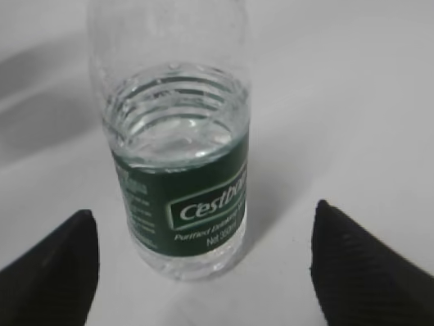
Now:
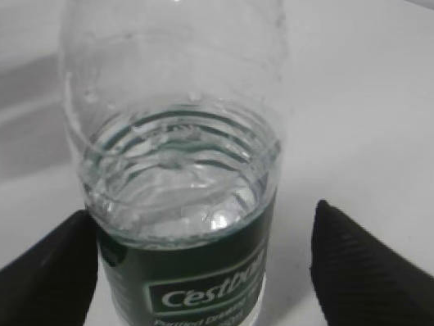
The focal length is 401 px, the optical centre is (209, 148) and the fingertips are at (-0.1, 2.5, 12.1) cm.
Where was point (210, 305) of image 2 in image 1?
[214, 215]
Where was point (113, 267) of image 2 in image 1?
[139, 196]
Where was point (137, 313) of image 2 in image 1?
[161, 232]
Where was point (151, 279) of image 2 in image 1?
[171, 199]
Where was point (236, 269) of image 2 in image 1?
[229, 184]
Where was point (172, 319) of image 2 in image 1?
[188, 231]
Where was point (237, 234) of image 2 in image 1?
[228, 156]
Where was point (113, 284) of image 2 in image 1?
[137, 214]
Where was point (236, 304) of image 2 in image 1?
[231, 214]
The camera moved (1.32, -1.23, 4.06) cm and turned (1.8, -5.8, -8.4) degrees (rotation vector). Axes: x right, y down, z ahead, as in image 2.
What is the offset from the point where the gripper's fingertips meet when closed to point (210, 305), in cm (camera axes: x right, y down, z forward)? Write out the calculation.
In image 1: (214, 215)
Lens distortion: small
Corrected for the turn = (214, 215) rotated by (-1.8, 5.8, 8.4) degrees = (244, 231)
Shift in y = 231 - 305 = -74 px
Pixels from centre = 231 - 148 = 83 px
Depth = (focal length * move down - pixels from centre * move ahead) / shift = (401 * (-1.23) - 83 * 4.06) / (-74) = (-493.23 - 336.98) / (-74) = -830.21 / (-74) = 11.2 cm
Right of the camera = (x - centre x) * depth / focal length = (210 - 209) * 11.2 / 401 = 0.0 cm
Down from the camera = (y - centre y) * depth / focal length = (305 - 148) * 11.2 / 401 = 4.4 cm
From the fingertips = (right, down, depth) - fingertips = (0.0, 4.4, 11.2) - (-0.1, 2.5, 12.1) = (0.1, 1.9, -0.9) cm
Would the fingertips close on that exact spot? maybe
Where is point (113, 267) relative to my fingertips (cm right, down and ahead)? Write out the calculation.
In image 1: (139, 196)
Lens distortion: small
Corrected for the turn = (139, 196) rotated by (-1.8, 5.8, 8.4) degrees = (173, 200)
Shift in y = 200 - 267 = -67 px
Pixels from centre = 200 - 148 = 52 px
Depth = (focal length * move down - pixels from centre * move ahead) / shift = (401 * (-1.23) - 52 * 4.06) / (-67) = (-493.23 - 211.12) / (-67) = -704.35 / (-67) = 10.5 cm
Right of the camera = (x - centre x) * depth / focal length = (113 - 209) * 10.5 / 401 = -2.5 cm
Down from the camera = (y - centre y) * depth / focal length = (267 - 148) * 10.5 / 401 = 3.1 cm
From the fingertips = (right, down, depth) - fingertips = (-2.5, 3.1, 10.5) - (-0.1, 2.5, 12.1) = (-2.4, 0.6, -1.6) cm
Would the fingertips close on that exact spot? maybe
